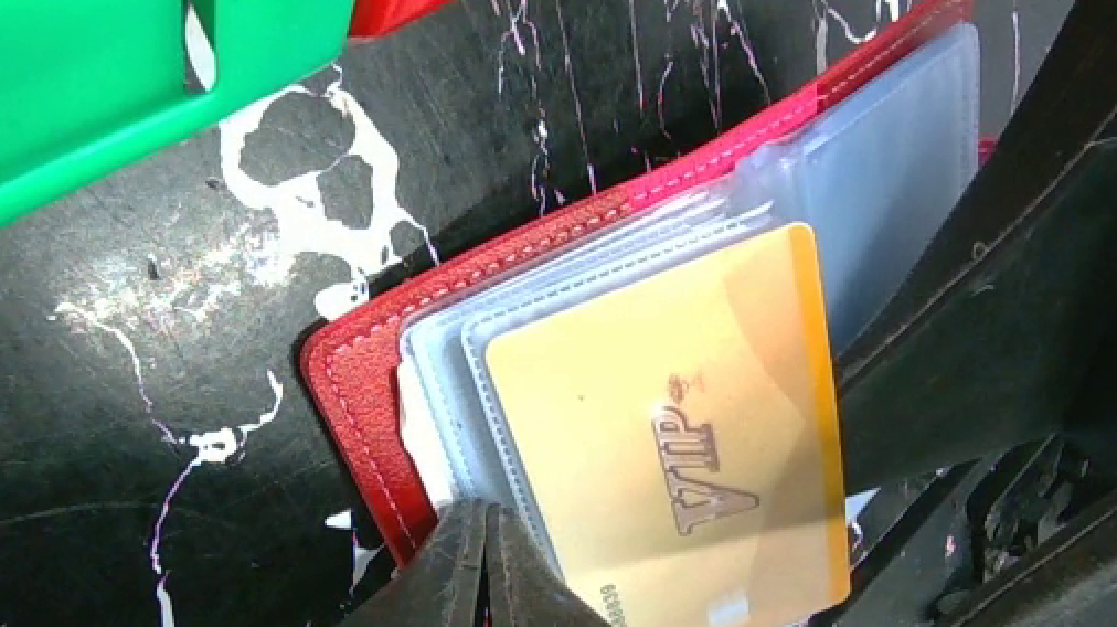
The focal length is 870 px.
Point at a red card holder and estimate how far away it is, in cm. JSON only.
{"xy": [349, 356], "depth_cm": 12.7}
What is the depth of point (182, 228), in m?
0.110
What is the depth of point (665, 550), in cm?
15.6
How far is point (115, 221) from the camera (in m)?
0.104
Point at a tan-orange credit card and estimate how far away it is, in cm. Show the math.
Location: (669, 405)
Opposite edges: (542, 516), (835, 412)
Apparent span = √((835 − 542)² + (516 − 412)²) = 311 px
Actual span ≈ 5.4 cm
Distance = focal length × actual span ÷ apparent span = 870 × 5.4 ÷ 311 = 15.1 cm
